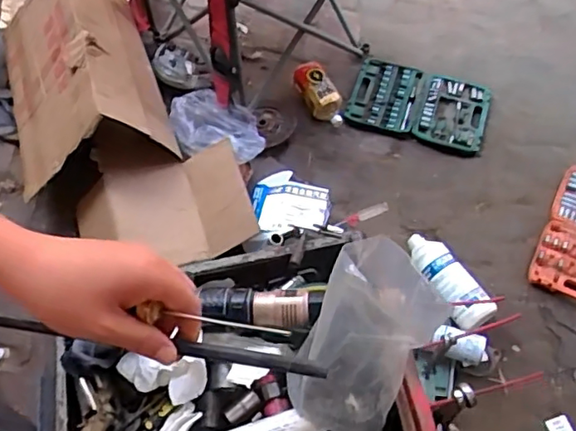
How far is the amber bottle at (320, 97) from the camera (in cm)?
170.8
